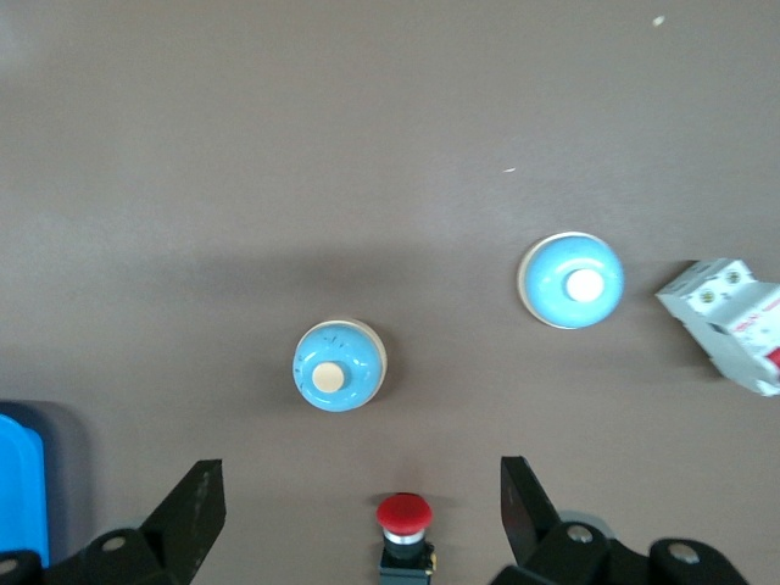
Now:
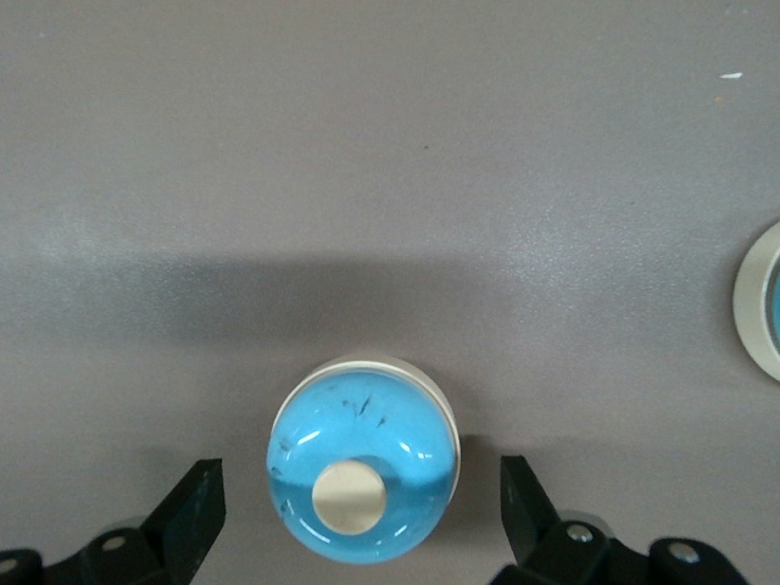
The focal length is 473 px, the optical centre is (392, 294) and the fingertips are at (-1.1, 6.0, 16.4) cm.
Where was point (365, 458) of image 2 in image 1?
[334, 361]
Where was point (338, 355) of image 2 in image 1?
[321, 316]
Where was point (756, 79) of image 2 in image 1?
[521, 172]
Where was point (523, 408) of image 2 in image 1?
[417, 341]
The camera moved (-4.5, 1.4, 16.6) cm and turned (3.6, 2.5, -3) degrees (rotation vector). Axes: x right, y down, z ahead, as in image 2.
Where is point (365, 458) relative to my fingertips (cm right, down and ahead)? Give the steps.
In image 1: (334, 361)
Lens distortion: small
Without the rotation = (334, 361) rotated by (-3.6, -2.5, 3) degrees = (308, 388)
Disparity in y = 388 - 458 = -70 px
Pixels from centre = 388 - 294 = 94 px
Depth = (focal length × move down - pixels from centre × move ahead) / disparity = (473 × 1.4 - 94 × 16.6) / (-70) = (662.2 - 1560.4) / (-70) = -898.2 / (-70) = 12.8 cm
Right of the camera = (x - centre x) × depth / focal length = (365 - 392) × 12.8 / 473 = -0.7 cm
Down from the camera = (y - centre y) × depth / focal length = (458 - 294) × 12.8 / 473 = 4.4 cm
From the fingertips = (right, down, depth) - fingertips = (-0.7, 4.4, 12.8) - (-1.1, 6.0, 16.4) = (0.4, -1.6, -3.6) cm
Would the fingertips close on that exact spot? no
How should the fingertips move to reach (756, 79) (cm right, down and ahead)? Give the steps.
In image 1: (521, 172)
Lens distortion: small
Without the rotation = (521, 172) rotated by (-3.6, -2.5, 3) degrees = (503, 211)
Disparity in x = 503 - 756 = -253 px
Pixels from centre = 503 - 392 = 111 px
Depth = (focal length × move right - pixels from centre × move ahead) / disparity = (473 × (-4.5) - 111 × 16.6) / (-253) = (-2128.5 - 1842.6) / (-253) = -3971.1 / (-253) = 15.7 cm
Right of the camera = (x - centre x) × depth / focal length = (756 - 392) × 15.7 / 473 = 12.1 cm
Down from the camera = (y - centre y) × depth / focal length = (79 - 294) × 15.7 / 473 = -7.1 cm
From the fingertips = (right, down, depth) - fingertips = (12.1, -7.1, 15.7) - (-1.1, 6.0, 16.4) = (13.2, -13.1, -0.7) cm
Would the fingertips close on that exact spot? no
